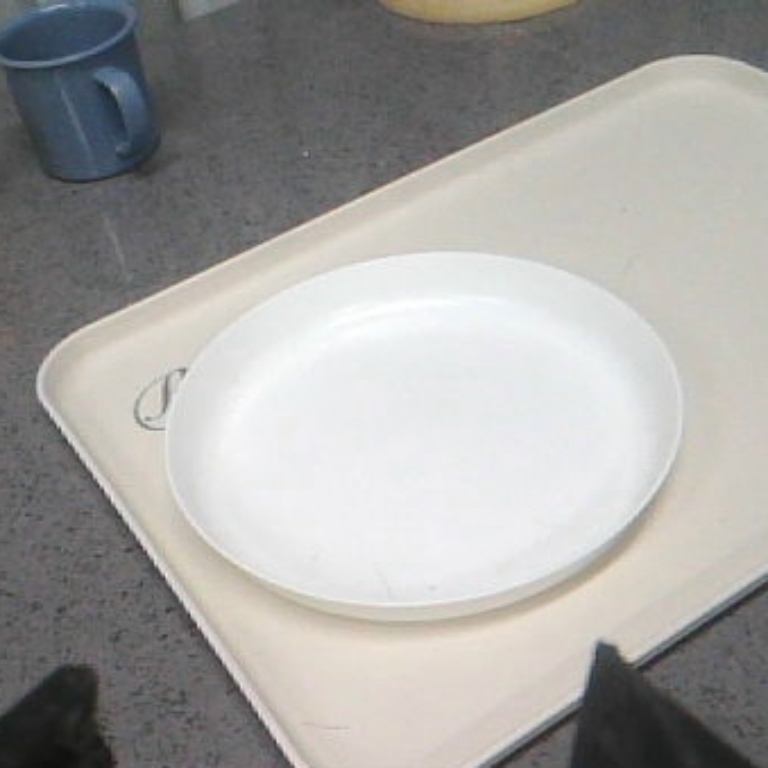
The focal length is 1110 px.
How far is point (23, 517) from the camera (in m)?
0.413
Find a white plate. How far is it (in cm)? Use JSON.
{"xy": [422, 433], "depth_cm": 41.0}
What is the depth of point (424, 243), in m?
0.498
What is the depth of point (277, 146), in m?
0.581
